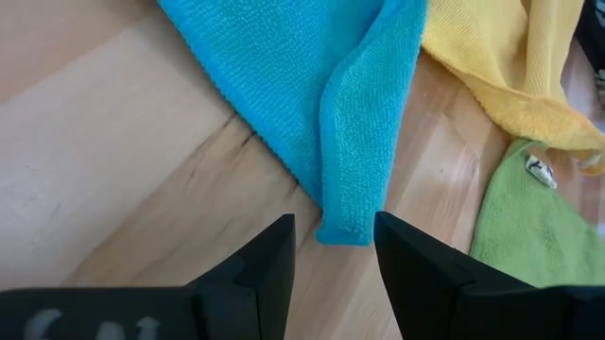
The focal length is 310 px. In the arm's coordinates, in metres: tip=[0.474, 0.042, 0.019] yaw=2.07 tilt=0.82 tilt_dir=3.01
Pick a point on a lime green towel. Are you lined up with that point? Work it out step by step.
Lime green towel: at (536, 241)
Going straight down, the gripper lands at: (308, 230)
Gap right in the image ~ 0.195 m
Gap up in the image ~ 0.002 m
Image right, in the arm's axes = (cos(yaw), sin(yaw)) = (cos(2.07), sin(2.07)) = (-0.479, 0.878)
Image up, in the arm's axes = (-sin(yaw), cos(yaw)) = (-0.878, -0.479)
Move = gap right * image right + gap up * image up = 0.195 * (-0.479, 0.878) + 0.002 * (-0.878, -0.479) = (-0.095, 0.170) m
Goal = tip + move = (0.474, 0.042) + (-0.095, 0.170) = (0.379, 0.212) m
Distance to move = sqrt((-0.095)**2 + 0.170**2) = 0.195 m
Lined up (within 0.02 m)? 0.195 >= 0.02, so no
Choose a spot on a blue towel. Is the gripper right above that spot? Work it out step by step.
Blue towel: at (307, 60)
Going straight down, the gripper lands at: (308, 230)
Gap right in the image ~ -0.006 m
Gap up in the image ~ 0.071 m
Image right, in the arm's axes = (cos(yaw), sin(yaw)) = (cos(2.07), sin(2.07)) = (-0.479, 0.878)
Image up, in the arm's axes = (-sin(yaw), cos(yaw)) = (-0.878, -0.479)
Move = gap right * image right + gap up * image up = -0.006 * (-0.479, 0.878) + 0.071 * (-0.878, -0.479) = (-0.059, -0.039) m
Goal = tip + move = (0.474, 0.042) + (-0.059, -0.039) = (0.415, 0.003) m
Distance to move = sqrt((-0.059)**2 + (-0.039)**2) = 0.071 m
Lined up (within 0.02 m)? 0.071 >= 0.02, so no
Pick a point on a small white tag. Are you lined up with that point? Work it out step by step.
Small white tag: at (539, 169)
Going straight down, the gripper lands at: (308, 230)
Gap right in the image ~ 0.201 m
Gap up in the image ~ 0.055 m
Image right, in the arm's axes = (cos(yaw), sin(yaw)) = (cos(2.07), sin(2.07)) = (-0.479, 0.878)
Image up, in the arm's axes = (-sin(yaw), cos(yaw)) = (-0.878, -0.479)
Move = gap right * image right + gap up * image up = 0.201 * (-0.479, 0.878) + 0.055 * (-0.878, -0.479) = (-0.145, 0.150) m
Goal = tip + move = (0.474, 0.042) + (-0.145, 0.150) = (0.329, 0.192) m
Distance to move = sqrt((-0.145)**2 + 0.150**2) = 0.209 m
Lined up (within 0.02 m)? 0.209 >= 0.02, so no
